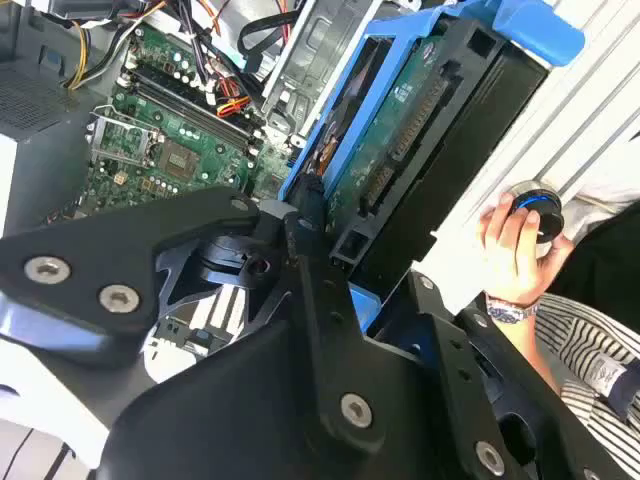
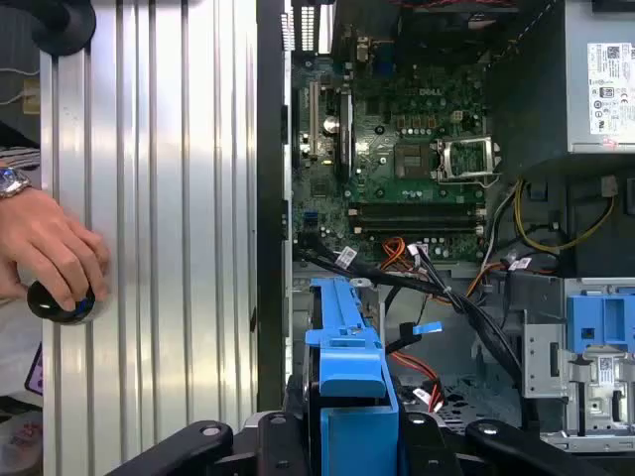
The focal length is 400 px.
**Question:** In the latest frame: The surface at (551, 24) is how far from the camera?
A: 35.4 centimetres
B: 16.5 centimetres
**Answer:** A: 35.4 centimetres

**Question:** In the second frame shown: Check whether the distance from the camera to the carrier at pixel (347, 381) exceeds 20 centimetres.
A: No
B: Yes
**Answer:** A: No

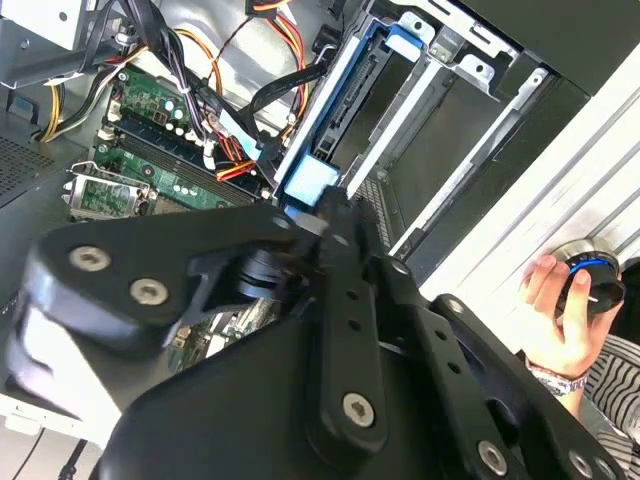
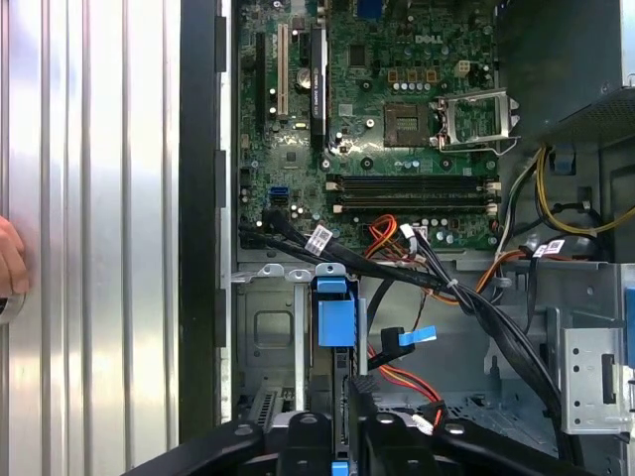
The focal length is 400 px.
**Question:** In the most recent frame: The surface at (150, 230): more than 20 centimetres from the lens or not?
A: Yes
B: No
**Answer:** A: Yes

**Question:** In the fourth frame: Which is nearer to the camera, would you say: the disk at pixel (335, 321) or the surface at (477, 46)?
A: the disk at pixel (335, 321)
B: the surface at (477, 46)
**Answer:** A: the disk at pixel (335, 321)

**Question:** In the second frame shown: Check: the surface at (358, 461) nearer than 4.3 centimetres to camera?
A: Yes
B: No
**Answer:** B: No

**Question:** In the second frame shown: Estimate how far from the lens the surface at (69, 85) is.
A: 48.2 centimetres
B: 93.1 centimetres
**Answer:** A: 48.2 centimetres

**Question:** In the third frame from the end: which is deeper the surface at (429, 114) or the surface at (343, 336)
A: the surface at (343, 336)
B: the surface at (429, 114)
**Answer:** B: the surface at (429, 114)

